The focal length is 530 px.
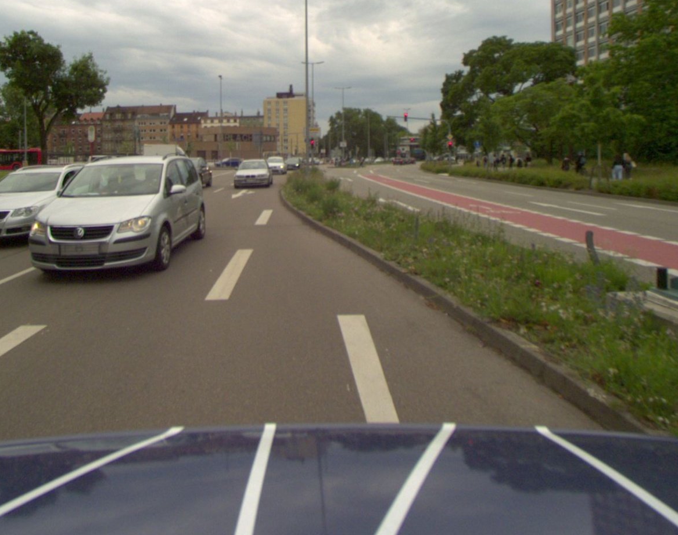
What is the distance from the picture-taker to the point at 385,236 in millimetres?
9954

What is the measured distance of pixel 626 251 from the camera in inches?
408

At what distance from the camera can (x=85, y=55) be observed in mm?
37523

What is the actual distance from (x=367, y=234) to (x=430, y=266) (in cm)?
209

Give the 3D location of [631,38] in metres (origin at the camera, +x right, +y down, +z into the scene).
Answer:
(20.10, -15.94, 37.15)

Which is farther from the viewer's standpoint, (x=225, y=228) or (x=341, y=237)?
(x=225, y=228)

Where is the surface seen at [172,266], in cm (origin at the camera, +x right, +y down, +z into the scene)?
(-261, -1, 811)

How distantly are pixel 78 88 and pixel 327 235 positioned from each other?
118 ft

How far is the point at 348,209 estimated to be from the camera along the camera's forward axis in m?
14.0

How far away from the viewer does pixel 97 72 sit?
3823 cm

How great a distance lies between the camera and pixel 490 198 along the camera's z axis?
75.9 ft

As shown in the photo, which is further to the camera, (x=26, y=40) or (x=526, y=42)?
(x=526, y=42)

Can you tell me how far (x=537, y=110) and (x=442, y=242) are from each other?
152 feet

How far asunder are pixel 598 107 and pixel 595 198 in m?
4.29

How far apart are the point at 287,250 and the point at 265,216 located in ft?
18.0

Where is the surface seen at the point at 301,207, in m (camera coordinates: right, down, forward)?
(-1.15, -1.73, 15.23)

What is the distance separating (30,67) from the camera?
35019 millimetres

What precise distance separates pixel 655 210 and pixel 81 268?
63.5 ft

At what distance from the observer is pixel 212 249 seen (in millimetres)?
9452

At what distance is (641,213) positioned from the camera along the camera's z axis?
18294 millimetres

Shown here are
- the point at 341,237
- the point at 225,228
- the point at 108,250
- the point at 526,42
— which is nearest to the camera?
the point at 108,250

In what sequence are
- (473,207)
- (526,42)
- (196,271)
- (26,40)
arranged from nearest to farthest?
(196,271) < (473,207) < (26,40) < (526,42)

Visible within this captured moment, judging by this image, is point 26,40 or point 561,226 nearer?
point 561,226
